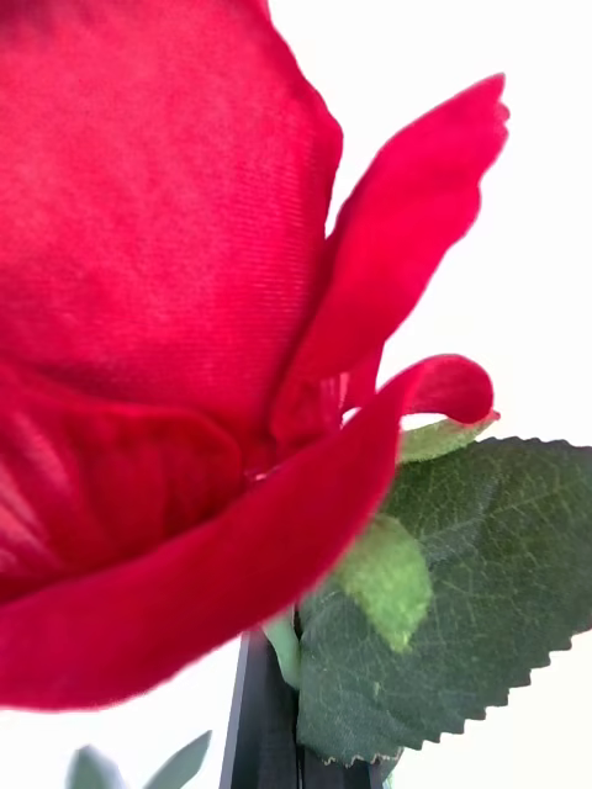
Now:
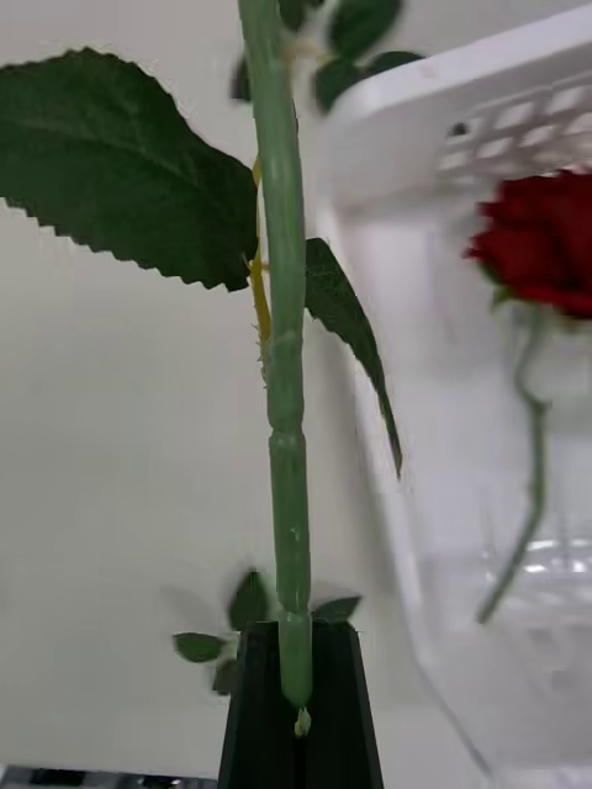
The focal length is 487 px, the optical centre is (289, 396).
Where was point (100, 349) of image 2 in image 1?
out of view
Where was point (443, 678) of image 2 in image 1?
out of view
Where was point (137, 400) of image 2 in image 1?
out of view
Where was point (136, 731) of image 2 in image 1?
out of view
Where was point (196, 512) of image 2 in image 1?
out of view
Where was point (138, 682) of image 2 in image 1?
out of view
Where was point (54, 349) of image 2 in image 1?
out of view
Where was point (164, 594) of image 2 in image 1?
out of view
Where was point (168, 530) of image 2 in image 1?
out of view
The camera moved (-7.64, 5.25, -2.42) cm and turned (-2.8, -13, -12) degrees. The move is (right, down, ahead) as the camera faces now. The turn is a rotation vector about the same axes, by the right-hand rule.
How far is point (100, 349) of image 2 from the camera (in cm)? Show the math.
Same point in image 1: out of view, so can't triangulate
Depth ≈ 37.5 cm
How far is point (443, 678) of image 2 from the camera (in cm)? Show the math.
Same point in image 1: out of view, so can't triangulate
Depth ≈ 37.3 cm
